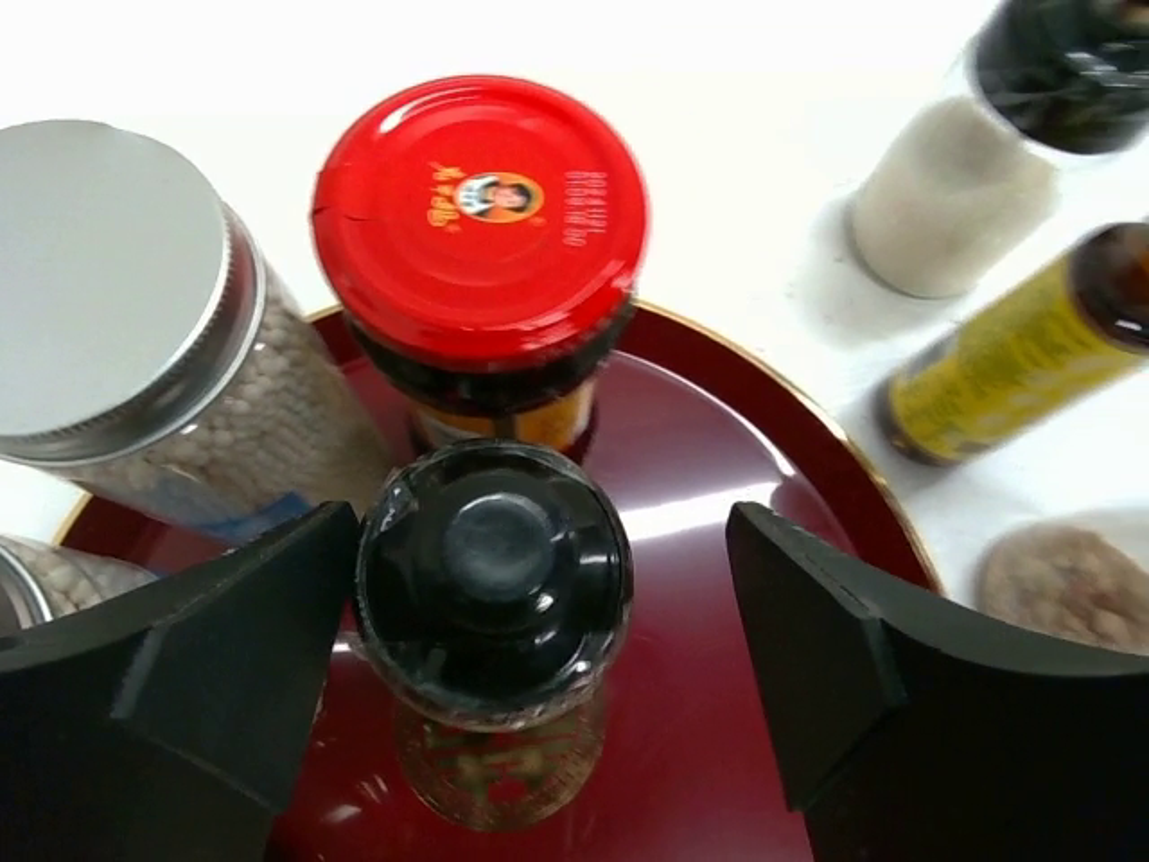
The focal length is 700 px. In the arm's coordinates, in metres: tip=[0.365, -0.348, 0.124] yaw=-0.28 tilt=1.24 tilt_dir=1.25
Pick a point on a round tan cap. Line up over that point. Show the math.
Round tan cap: at (1069, 584)
Spot straight below the gripper: (538, 519)
Gap right in the picture ≈ 0.193 m
Gap up in the picture ≈ 0.000 m
Picture right, in the arm's axes = (cos(yaw), sin(yaw)) = (cos(-0.28), sin(-0.28)) = (0.961, -0.276)
Picture up, in the arm's axes = (-sin(yaw), cos(yaw)) = (0.276, 0.961)
Move = gap right · picture right + gap up · picture up = 0.193 · (0.961, -0.276) + 0.000 · (0.276, 0.961) = (0.185, -0.053) m
Target = tip + move = (0.365, -0.348) + (0.185, -0.053) = (0.550, -0.401) m
Distance to move = √(0.185² + (-0.053)²) = 0.192 m
Already lined up (within 0.02 m)? 0.192 ≥ 0.02, so no
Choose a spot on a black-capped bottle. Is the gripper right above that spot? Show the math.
Black-capped bottle: at (494, 584)
Spot straight below the gripper: (538, 519)
Gap right in the picture ≈ -0.009 m
Gap up in the picture ≈ -0.018 m
Picture right, in the arm's axes = (cos(yaw), sin(yaw)) = (cos(-0.28), sin(-0.28)) = (0.961, -0.276)
Picture up, in the arm's axes = (-sin(yaw), cos(yaw)) = (0.276, 0.961)
Move = gap right · picture right + gap up · picture up = -0.009 · (0.961, -0.276) + (-0.018) · (0.276, 0.961) = (-0.014, -0.015) m
Target = tip + move = (0.365, -0.348) + (-0.014, -0.015) = (0.351, -0.363) m
Distance to move = √((-0.014)² + (-0.015)²) = 0.021 m
Lined up (within 0.02 m)? 0.021 ≥ 0.02, so no
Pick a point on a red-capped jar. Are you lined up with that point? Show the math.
Red-capped jar: at (478, 212)
Spot straight below the gripper: (538, 519)
Gap right in the picture ≈ -0.015 m
Gap up in the picture ≈ 0.051 m
Picture right, in the arm's axes = (cos(yaw), sin(yaw)) = (cos(-0.28), sin(-0.28)) = (0.961, -0.276)
Picture up, in the arm's axes = (-sin(yaw), cos(yaw)) = (0.276, 0.961)
Move = gap right · picture right + gap up · picture up = -0.015 · (0.961, -0.276) + 0.051 · (0.276, 0.961) = (0.000, 0.053) m
Target = tip + move = (0.365, -0.348) + (0.000, 0.053) = (0.365, -0.295) m
Distance to move = √(0.000² + 0.053²) = 0.053 m
Lined up (within 0.02 m)? 0.053 ≥ 0.02, so no
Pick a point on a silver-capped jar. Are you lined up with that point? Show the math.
Silver-capped jar: at (112, 288)
Spot straight below the gripper: (538, 519)
Gap right in the picture ≈ -0.071 m
Gap up in the picture ≈ 0.024 m
Picture right, in the arm's axes = (cos(yaw), sin(yaw)) = (cos(-0.28), sin(-0.28)) = (0.961, -0.276)
Picture up, in the arm's axes = (-sin(yaw), cos(yaw)) = (0.276, 0.961)
Move = gap right · picture right + gap up · picture up = -0.071 · (0.961, -0.276) + 0.024 · (0.276, 0.961) = (-0.062, 0.043) m
Target = tip + move = (0.365, -0.348) + (-0.062, 0.043) = (0.303, -0.305) m
Distance to move = √((-0.062)² + 0.043²) = 0.075 m
Lined up (within 0.02 m)? 0.075 ≥ 0.02, so no
